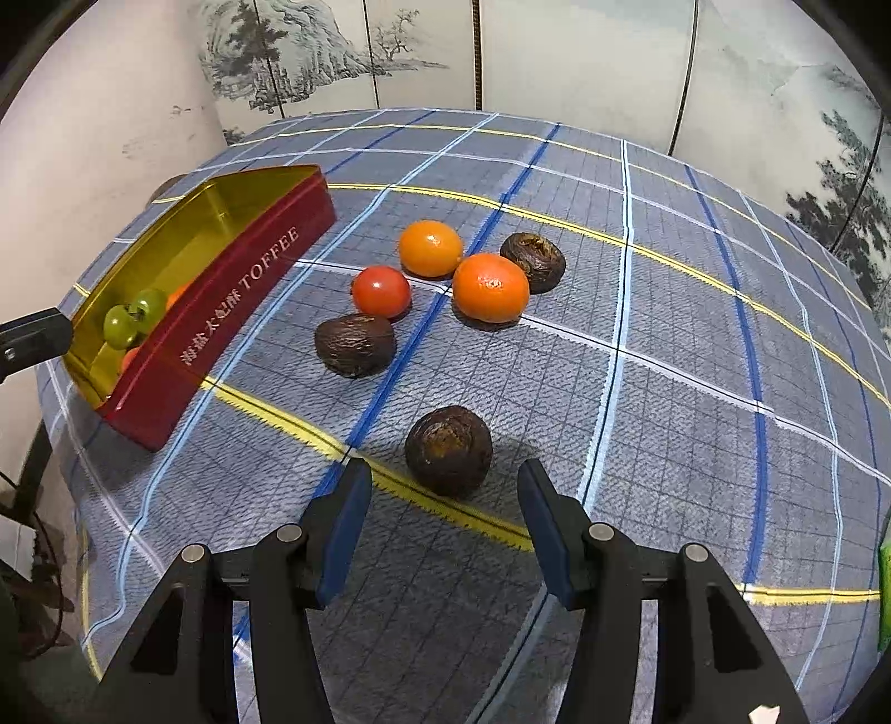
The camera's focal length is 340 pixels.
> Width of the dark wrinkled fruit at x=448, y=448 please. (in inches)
Just about 1.3 in.
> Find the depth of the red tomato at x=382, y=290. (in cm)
Its depth is about 16.9 cm.
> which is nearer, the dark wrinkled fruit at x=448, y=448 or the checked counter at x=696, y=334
The dark wrinkled fruit.
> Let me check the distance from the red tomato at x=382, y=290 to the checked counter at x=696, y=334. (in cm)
That's roughly 19.3 cm.
